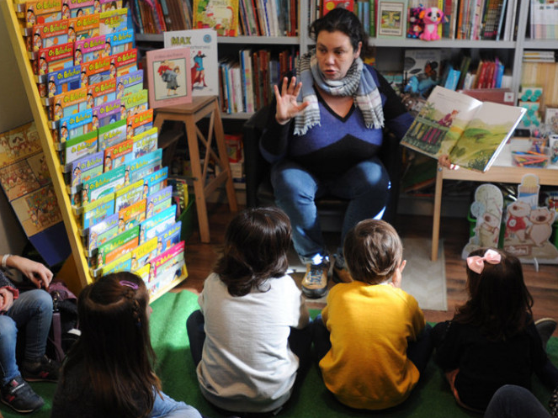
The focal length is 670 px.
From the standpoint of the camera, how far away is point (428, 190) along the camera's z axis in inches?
146

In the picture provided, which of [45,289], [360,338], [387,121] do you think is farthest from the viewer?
[387,121]

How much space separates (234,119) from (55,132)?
166 centimetres

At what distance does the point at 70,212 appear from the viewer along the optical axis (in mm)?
2508

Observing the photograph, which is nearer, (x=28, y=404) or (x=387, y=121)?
(x=28, y=404)

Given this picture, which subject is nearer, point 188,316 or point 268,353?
point 268,353

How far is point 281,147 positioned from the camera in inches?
117

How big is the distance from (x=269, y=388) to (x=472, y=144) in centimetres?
146

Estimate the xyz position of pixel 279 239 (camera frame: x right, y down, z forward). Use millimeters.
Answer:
(0, 98, 2153)

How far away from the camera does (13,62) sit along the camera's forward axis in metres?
2.65

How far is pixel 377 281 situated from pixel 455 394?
1.58ft

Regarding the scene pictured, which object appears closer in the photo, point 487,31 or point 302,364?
point 302,364

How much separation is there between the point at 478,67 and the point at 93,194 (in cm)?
204

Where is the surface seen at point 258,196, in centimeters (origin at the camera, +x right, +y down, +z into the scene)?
(-10, -6, 314)

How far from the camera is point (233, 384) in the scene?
211 centimetres

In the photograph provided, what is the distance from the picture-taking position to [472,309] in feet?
6.98

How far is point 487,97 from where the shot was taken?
3272mm

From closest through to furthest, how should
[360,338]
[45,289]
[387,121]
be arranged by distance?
1. [360,338]
2. [45,289]
3. [387,121]

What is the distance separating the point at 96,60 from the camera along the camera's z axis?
2515mm

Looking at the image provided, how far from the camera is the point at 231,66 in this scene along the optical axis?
3.62 m

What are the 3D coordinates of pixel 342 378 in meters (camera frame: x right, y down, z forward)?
(0.20, 0.54, 2.14)

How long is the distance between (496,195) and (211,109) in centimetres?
148

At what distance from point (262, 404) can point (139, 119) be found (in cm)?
127
